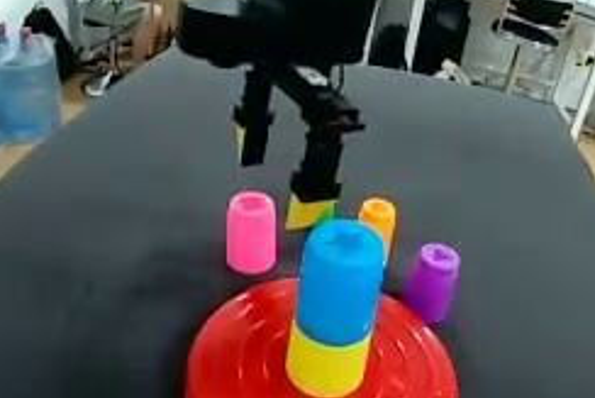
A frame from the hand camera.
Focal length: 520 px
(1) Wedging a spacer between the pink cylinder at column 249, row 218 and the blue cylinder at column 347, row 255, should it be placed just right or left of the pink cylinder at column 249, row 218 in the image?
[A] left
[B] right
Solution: [B] right
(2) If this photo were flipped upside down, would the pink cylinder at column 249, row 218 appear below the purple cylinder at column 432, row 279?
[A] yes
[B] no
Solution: [A] yes
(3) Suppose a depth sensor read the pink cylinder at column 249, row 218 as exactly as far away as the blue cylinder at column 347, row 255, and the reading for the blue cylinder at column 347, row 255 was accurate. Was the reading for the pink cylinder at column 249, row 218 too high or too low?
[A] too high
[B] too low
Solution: [B] too low
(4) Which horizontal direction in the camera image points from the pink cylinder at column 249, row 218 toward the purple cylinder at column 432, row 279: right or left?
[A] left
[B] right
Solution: [B] right
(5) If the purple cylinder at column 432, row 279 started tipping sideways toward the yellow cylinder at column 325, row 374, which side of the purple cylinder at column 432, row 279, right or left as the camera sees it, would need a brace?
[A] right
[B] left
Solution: [B] left
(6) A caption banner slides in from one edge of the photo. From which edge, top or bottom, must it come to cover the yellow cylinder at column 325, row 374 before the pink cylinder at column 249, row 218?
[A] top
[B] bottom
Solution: [B] bottom
